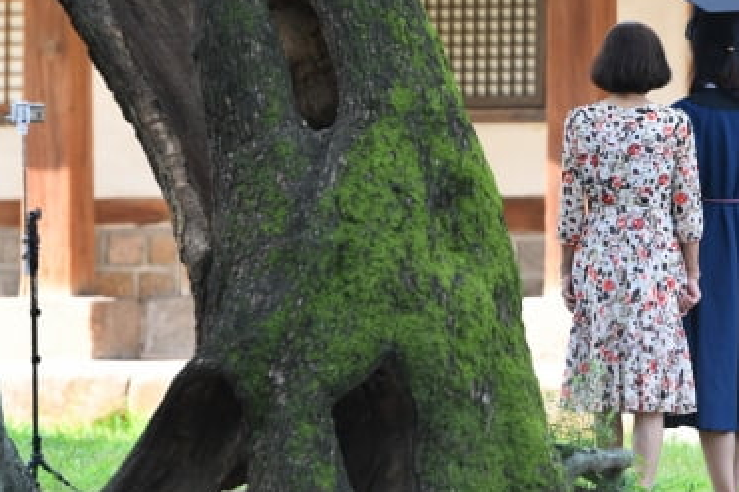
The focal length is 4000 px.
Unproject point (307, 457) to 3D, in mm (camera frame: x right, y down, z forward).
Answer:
(-131, 449, 8527)

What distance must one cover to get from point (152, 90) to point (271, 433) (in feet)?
5.98

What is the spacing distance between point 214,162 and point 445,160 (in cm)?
54

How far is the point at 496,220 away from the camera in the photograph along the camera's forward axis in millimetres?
9256

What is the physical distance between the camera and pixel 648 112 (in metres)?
11.8

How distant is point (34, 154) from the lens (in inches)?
917

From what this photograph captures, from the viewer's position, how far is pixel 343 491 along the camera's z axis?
8.59 metres

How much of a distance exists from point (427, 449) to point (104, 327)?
1442 centimetres

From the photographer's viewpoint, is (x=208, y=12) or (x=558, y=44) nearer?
(x=208, y=12)

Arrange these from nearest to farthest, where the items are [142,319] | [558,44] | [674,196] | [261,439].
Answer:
[261,439]
[674,196]
[558,44]
[142,319]

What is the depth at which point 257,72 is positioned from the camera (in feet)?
29.6

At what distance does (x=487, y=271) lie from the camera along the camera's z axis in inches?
358

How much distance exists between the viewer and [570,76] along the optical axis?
816 inches

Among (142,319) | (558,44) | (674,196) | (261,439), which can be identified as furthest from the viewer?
(142,319)

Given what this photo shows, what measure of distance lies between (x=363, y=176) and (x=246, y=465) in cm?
79

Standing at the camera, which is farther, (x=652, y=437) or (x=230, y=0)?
(x=652, y=437)

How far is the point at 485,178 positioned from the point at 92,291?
14.5m

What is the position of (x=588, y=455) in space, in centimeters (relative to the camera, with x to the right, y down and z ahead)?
(53, 51, 977)

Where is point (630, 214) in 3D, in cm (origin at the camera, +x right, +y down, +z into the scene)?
(78, -9, 1191)

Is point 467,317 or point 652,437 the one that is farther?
point 652,437

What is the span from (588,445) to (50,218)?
12.9m

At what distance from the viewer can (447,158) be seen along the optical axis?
9.12 meters

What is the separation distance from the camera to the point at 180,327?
2456 centimetres
